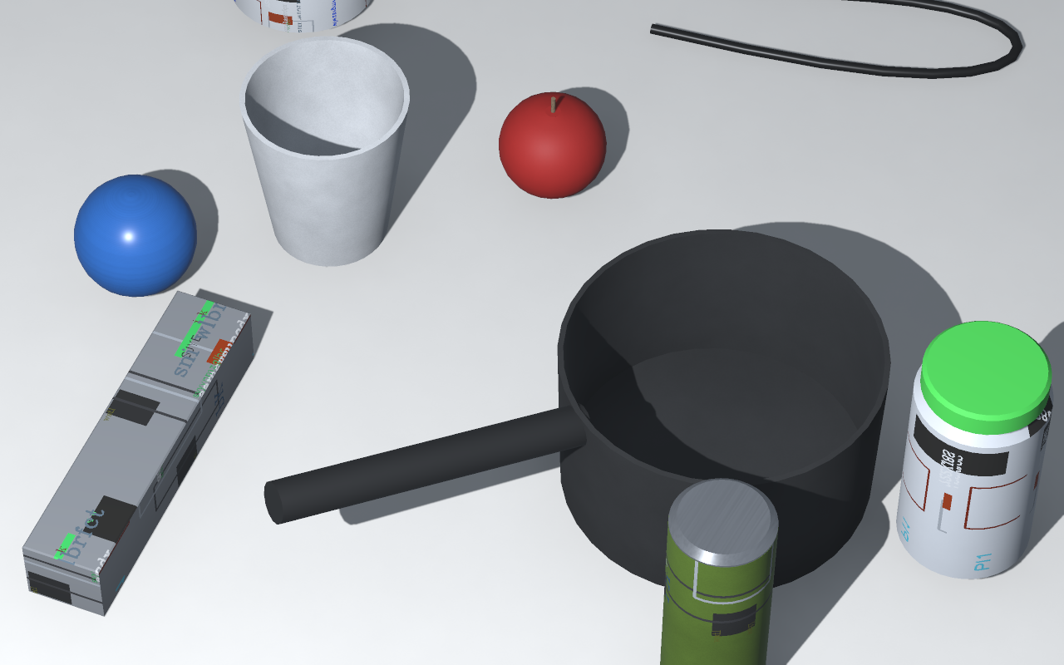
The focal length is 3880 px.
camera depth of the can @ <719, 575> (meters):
1.85
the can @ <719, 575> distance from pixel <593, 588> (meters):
0.16
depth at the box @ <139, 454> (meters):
2.00
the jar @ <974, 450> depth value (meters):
1.91
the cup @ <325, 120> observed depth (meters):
2.14
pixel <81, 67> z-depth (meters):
2.23
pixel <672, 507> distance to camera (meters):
1.87
